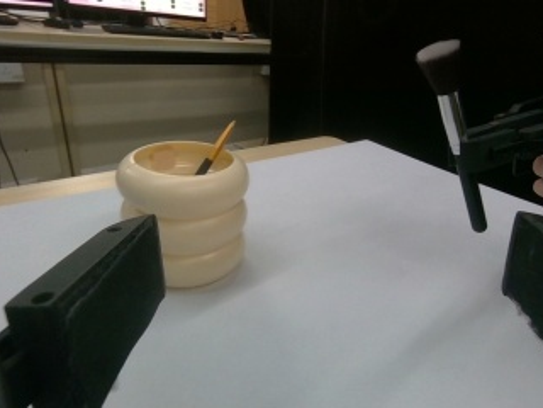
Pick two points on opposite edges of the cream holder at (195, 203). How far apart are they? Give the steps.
Physical size ≈ 12.7 cm
Edges: (182, 141), (182, 286)
Apparent size = 286 − 141 = 145 px
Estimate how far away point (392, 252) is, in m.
0.385
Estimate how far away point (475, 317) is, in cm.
31.2
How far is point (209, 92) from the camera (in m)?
1.717
